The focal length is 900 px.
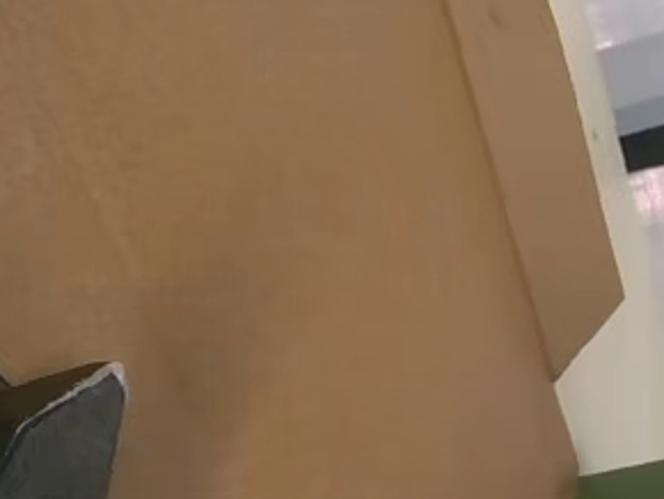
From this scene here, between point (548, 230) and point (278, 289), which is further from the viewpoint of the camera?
point (548, 230)

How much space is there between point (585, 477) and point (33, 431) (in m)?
0.31

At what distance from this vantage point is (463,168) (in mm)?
286

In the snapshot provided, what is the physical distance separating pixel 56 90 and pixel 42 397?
52 mm

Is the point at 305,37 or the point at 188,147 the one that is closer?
the point at 188,147

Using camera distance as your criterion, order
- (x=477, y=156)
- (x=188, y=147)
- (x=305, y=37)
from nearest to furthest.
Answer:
(x=188, y=147) < (x=305, y=37) < (x=477, y=156)

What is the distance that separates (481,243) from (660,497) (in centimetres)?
13.1

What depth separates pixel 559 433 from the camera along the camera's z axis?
13.17 inches

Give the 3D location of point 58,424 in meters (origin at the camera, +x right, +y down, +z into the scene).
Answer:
(-0.024, 0.016, 0.080)

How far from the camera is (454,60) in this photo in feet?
0.98

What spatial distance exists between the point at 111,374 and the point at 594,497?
28.8cm

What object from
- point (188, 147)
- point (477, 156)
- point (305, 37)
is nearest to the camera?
point (188, 147)

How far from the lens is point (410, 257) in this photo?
22.8cm

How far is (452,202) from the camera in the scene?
0.27m

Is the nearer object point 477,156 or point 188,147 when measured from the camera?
point 188,147

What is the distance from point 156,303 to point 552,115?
225mm

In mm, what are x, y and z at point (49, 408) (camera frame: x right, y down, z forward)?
(-25, 14, 79)

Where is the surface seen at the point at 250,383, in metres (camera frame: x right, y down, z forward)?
(-0.013, 0.022, 0.144)

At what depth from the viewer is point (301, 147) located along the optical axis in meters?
0.18

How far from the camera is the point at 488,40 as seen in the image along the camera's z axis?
0.31 meters

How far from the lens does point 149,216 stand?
0.13 m

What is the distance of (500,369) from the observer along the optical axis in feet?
0.94

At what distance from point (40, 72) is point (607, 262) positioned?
26.7 centimetres
